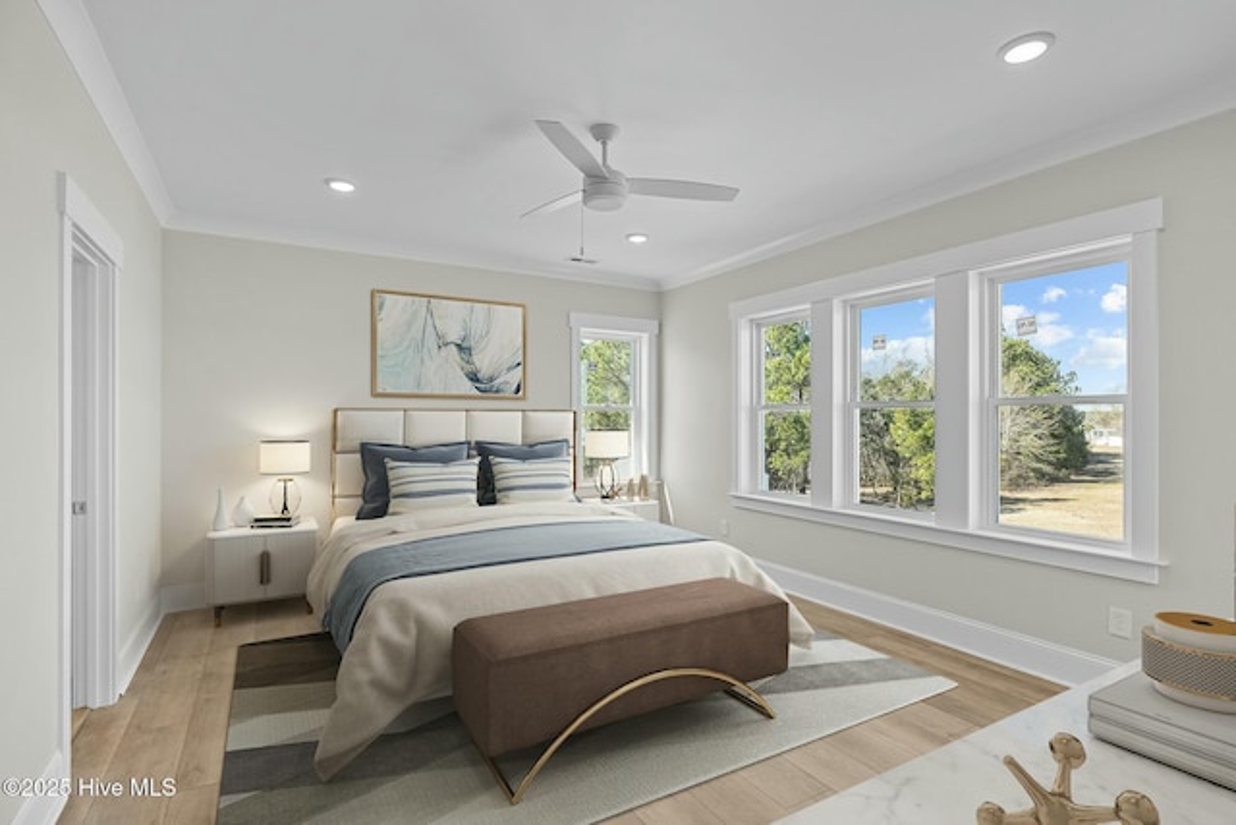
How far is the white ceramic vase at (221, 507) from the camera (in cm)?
408.6
